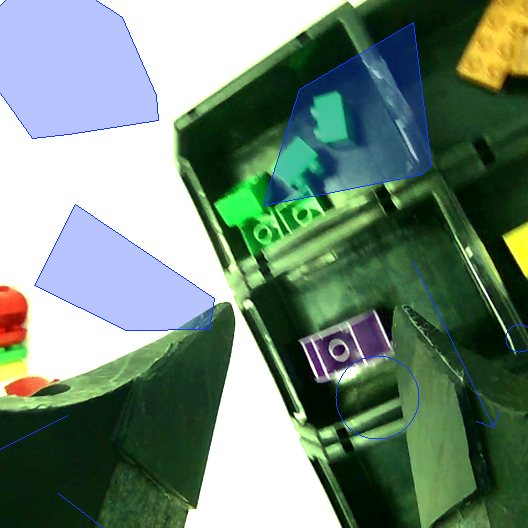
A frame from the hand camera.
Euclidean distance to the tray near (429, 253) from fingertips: 19.8 cm
